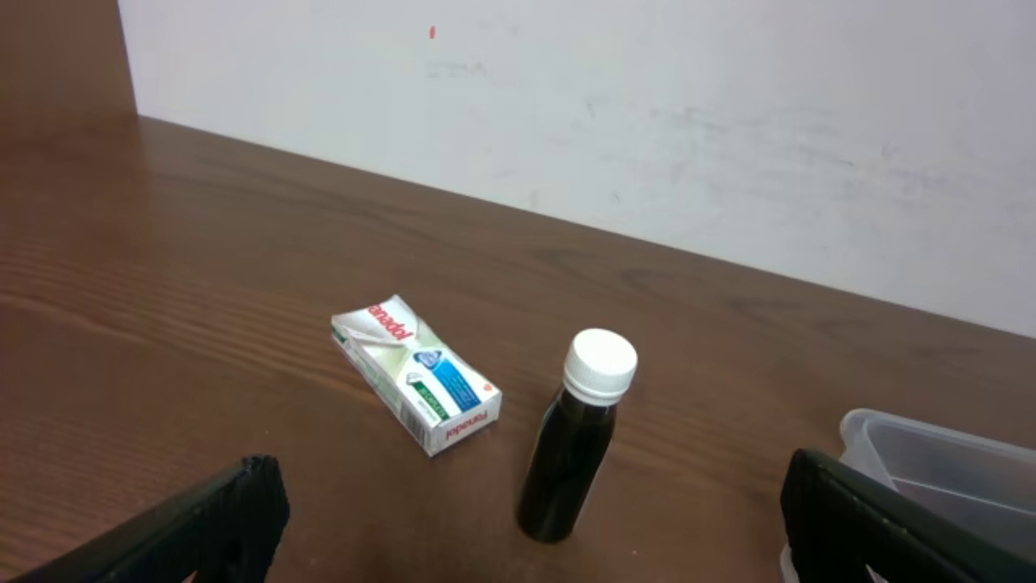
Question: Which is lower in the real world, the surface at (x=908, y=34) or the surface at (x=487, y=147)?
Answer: It's the surface at (x=487, y=147).

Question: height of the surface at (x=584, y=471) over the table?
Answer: Its height is 5.5 centimeters.

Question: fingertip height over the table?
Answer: The drop is 16.6 centimeters.

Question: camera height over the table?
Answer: It's 24.4 centimeters up.

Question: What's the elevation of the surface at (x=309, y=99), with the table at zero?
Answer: Its height is 7.0 centimeters.

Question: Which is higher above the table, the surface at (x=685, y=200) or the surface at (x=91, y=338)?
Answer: The surface at (x=685, y=200) is higher.

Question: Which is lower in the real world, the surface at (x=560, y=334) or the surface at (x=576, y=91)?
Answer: It's the surface at (x=560, y=334).

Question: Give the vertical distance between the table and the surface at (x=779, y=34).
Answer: Its height is 23.4 centimeters.

